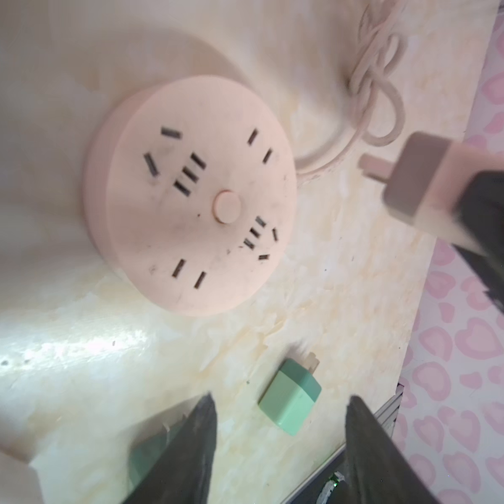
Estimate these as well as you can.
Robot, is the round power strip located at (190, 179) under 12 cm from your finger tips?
Yes.
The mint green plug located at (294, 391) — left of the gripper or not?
No.
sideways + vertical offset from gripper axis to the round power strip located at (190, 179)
3.6 cm to the left and 6.1 cm up.
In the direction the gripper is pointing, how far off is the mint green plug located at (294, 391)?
9.2 cm.
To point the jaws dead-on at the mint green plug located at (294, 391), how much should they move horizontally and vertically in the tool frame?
1.1 cm to the right and 10.8 cm down.
